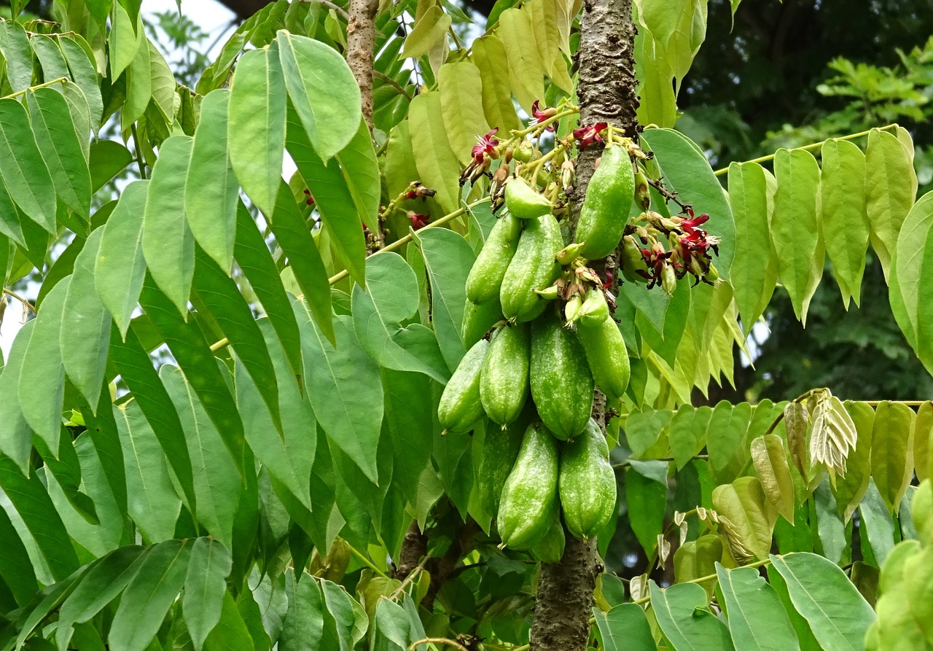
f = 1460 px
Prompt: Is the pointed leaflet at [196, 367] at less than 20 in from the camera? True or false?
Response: False.

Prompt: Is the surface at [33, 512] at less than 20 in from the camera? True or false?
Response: False.

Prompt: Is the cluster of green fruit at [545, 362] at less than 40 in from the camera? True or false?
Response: True.

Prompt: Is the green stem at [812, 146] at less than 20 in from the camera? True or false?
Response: False.

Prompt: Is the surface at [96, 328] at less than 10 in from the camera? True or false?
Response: False.

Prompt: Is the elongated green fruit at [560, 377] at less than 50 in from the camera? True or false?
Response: True.

